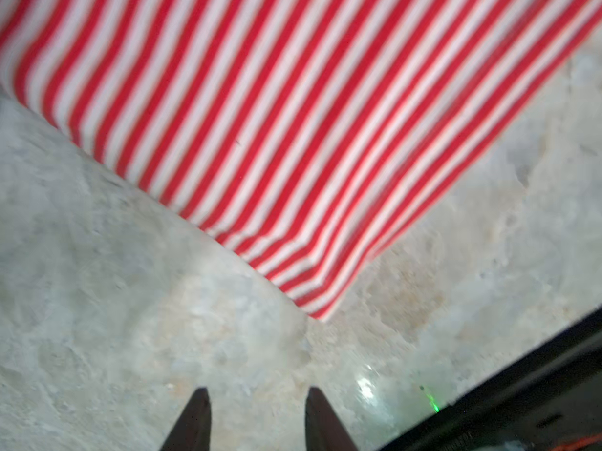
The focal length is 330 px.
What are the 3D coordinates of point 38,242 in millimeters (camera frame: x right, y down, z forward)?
(-120, 8, 136)

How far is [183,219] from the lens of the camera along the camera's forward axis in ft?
0.457

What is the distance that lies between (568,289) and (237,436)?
0.201 m

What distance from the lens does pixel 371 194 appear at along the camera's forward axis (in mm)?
144

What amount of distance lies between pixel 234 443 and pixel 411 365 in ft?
0.405

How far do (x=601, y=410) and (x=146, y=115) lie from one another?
0.279 meters

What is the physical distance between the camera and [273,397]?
0.199 meters

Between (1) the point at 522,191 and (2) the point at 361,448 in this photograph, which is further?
(2) the point at 361,448

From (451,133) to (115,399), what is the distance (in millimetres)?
221

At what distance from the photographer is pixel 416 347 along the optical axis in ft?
0.624

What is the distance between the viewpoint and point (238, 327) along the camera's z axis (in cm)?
17.1

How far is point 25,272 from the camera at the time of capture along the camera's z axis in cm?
14.2

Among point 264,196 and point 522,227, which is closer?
point 264,196

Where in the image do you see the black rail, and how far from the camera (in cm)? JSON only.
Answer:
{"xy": [556, 345], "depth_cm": 19.9}

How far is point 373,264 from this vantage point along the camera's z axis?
6.36 inches

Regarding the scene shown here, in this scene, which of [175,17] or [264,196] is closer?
[175,17]

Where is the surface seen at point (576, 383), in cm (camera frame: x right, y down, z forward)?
(14.5, 7.8, 20.0)

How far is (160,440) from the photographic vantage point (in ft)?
0.691
